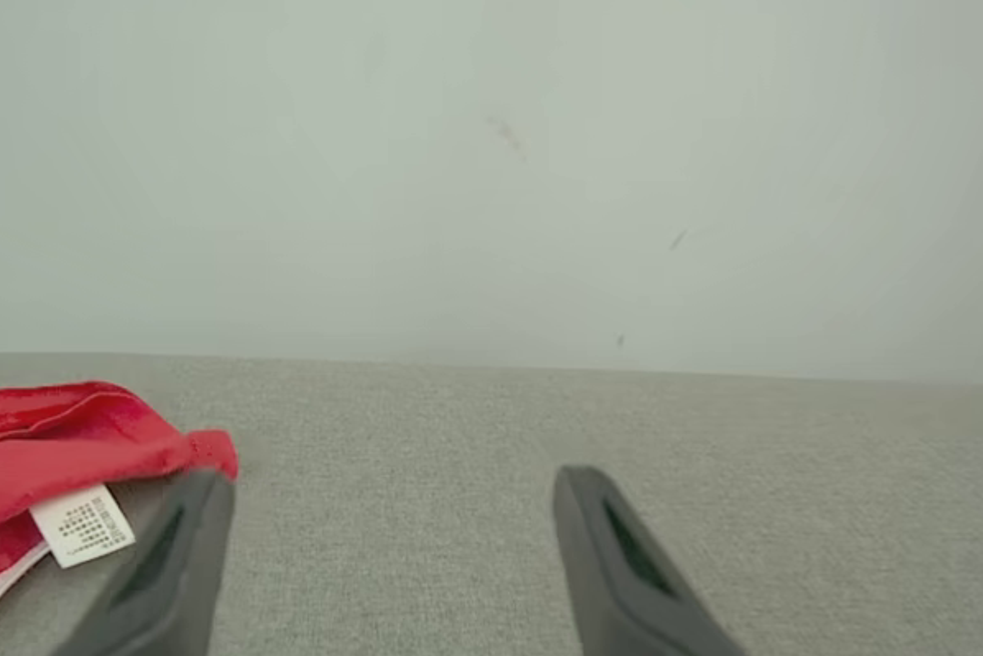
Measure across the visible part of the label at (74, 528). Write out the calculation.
Actual size: about 2.7 cm
Endpoints: (45, 539), (122, 511)
Apparent size = sqrt((122 - 45)^2 + (539 - 511)^2) = 82 px
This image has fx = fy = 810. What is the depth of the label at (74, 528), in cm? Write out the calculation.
Depth = focal length * actual size / apparent size = 810 * 2.7 / 82 = 26.7 cm
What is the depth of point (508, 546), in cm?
29.7
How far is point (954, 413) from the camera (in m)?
0.42
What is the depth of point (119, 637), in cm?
7.8
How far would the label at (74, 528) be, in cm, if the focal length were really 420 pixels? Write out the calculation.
Depth = focal length * actual size / apparent size = 420 * 2.7 / 82 = 13.8 cm
